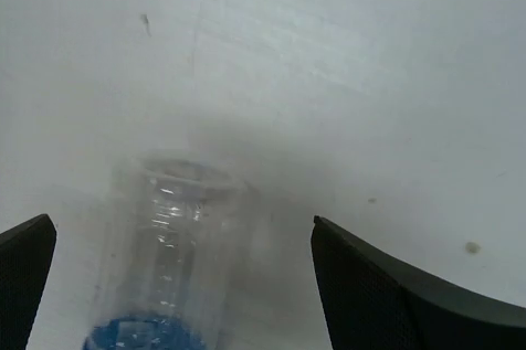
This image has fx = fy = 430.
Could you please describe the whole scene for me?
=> A slightly blurry view looks onto a pale, plain surface with a few small marks on it. A transparent bottle-like object with some blue at its lower end is partly in view on the left. Two dark gripper fingers reach in from the lower left and lower right.
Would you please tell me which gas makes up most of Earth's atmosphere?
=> Nitrogen makes up most of Earth's atmosphere.
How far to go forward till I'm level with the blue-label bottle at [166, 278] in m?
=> 0.031 m.
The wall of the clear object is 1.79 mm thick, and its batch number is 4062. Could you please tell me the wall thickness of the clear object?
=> The wall of the clear object is 1.79 mm thick.
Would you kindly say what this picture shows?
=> It shows a clear, bottle-like object with a blue area, on a pale surface between two dark gripper fingers.
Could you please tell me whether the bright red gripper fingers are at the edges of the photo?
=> There are gripper fingers at the edges, but they are black rather than bright red.
